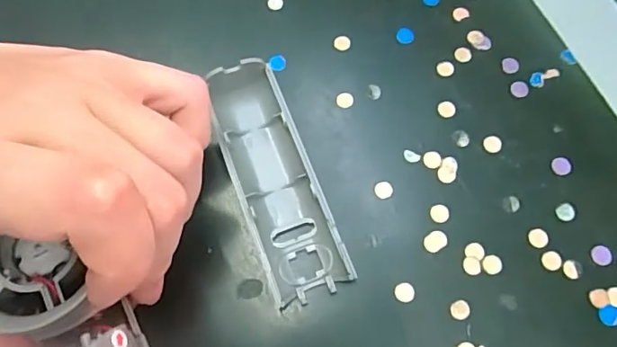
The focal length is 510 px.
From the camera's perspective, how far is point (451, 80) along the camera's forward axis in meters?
0.25

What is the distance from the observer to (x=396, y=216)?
226 mm

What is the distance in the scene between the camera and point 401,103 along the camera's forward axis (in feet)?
0.80

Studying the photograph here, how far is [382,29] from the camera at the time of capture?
254 mm

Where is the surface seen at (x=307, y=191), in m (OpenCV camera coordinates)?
(-0.001, 0.008, 0.225)

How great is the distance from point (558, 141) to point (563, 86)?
0.03 m

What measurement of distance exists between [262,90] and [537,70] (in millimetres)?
132

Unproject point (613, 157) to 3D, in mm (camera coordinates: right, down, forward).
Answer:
(138, -7, 232)

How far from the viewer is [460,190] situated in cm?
22.9

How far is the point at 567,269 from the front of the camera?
0.22 meters

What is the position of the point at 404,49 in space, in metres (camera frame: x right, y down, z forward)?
(0.047, -0.061, 0.253)

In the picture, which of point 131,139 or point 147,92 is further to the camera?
point 147,92

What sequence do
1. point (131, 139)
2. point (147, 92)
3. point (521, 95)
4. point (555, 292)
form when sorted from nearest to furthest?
point (131, 139) < point (147, 92) < point (555, 292) < point (521, 95)

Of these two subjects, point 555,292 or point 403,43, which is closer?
point 555,292

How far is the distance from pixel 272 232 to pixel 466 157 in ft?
0.31

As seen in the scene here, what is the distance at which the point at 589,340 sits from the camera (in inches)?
8.21

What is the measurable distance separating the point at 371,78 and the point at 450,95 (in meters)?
0.04

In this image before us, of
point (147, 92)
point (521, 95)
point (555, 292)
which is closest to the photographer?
point (147, 92)

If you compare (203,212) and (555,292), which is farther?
(203,212)

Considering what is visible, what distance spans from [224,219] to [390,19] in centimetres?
13.0

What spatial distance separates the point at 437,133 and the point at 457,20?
2.49 inches

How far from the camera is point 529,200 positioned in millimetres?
227

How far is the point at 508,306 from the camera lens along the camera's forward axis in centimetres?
21.3
